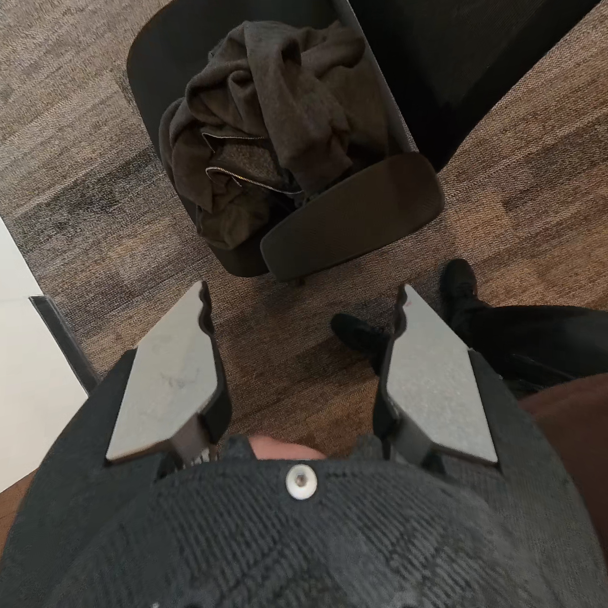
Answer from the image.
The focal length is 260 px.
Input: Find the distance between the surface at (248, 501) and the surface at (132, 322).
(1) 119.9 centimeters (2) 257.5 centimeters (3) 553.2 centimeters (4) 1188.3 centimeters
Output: (1)
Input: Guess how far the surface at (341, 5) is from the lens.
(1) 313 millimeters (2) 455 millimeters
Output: (2)
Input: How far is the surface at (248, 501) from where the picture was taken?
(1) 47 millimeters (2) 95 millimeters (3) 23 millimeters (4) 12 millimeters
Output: (1)
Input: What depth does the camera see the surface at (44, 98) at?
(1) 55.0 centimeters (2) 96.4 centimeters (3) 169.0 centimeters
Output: (2)
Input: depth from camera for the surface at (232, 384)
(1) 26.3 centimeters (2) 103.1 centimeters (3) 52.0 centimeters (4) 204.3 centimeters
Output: (2)
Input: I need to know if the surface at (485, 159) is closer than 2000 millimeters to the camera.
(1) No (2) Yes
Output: (2)
